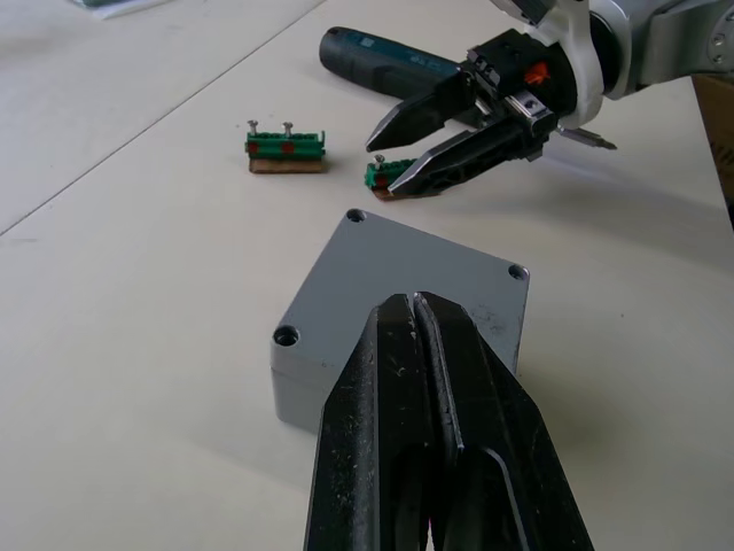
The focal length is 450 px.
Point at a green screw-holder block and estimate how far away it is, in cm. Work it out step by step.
Pixel: (264, 144)
Opposite edges: (245, 146), (323, 145)
Size in the image = sqrt((323 - 245)^2 + (146 - 145)^2) = 78 px
Actual size: about 4.7 cm
Depth = focal length * actual size / size in the image = 450 * 4.7 / 78 = 27.1 cm
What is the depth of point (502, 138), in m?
0.233
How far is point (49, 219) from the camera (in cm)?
23.1
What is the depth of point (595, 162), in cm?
31.4
